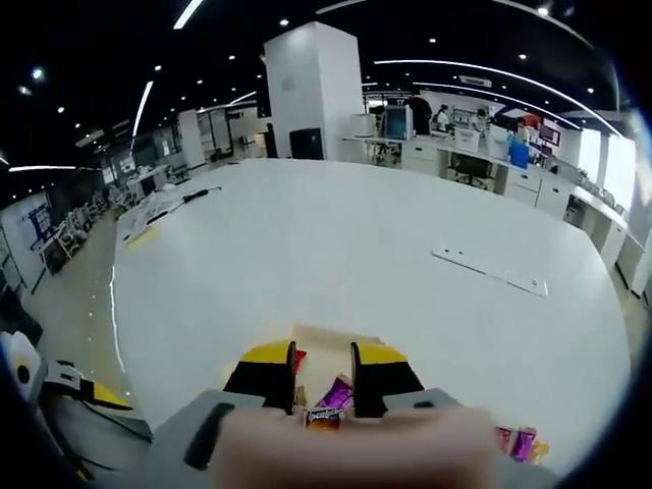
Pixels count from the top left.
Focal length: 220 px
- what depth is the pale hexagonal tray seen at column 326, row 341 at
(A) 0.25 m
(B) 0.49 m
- (A)
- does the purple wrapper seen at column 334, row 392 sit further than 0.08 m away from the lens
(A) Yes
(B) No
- (A)
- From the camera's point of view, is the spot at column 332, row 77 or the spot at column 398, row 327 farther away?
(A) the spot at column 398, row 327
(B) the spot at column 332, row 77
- (B)
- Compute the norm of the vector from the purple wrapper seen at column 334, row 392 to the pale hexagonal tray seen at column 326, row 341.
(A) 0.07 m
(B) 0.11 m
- (A)
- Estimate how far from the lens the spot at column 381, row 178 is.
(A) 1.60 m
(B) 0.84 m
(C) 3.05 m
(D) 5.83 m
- (B)
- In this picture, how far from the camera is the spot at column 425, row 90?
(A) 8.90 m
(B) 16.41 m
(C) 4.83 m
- (C)
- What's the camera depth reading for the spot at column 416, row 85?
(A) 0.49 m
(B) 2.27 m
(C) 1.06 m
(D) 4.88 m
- (D)
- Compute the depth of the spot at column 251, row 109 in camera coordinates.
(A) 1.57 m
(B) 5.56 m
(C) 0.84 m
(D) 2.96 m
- (B)
